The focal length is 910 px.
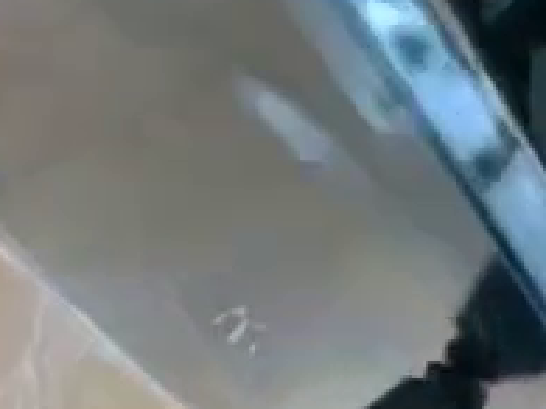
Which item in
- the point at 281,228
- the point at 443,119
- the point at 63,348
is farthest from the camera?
the point at 63,348

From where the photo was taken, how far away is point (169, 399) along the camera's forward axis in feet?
0.687

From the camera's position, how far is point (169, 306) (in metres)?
0.174

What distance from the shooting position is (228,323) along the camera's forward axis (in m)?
0.165

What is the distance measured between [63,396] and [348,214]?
0.098 meters

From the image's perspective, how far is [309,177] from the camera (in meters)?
0.117

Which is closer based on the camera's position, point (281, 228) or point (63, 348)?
point (281, 228)

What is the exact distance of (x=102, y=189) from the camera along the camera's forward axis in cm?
15.3

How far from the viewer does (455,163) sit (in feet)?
0.319

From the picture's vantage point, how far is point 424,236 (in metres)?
0.110

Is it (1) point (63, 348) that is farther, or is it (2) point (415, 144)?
(1) point (63, 348)

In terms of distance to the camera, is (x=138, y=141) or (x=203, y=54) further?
(x=138, y=141)

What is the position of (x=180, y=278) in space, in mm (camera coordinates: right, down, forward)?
(-15, 13, 163)

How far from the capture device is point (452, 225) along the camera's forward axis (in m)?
0.104

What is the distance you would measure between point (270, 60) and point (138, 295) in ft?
0.272

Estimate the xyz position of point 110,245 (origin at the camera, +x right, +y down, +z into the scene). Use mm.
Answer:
(-26, 7, 167)

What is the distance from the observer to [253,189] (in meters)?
0.129

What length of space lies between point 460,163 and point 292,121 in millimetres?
23

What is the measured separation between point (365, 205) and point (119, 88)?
3.7 centimetres

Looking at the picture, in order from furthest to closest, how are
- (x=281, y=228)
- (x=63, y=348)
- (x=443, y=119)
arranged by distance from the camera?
(x=63, y=348), (x=281, y=228), (x=443, y=119)

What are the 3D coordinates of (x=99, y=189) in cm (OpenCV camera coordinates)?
(-2.6, -0.2, 15.3)

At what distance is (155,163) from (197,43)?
0.032m

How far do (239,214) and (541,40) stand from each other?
0.058m
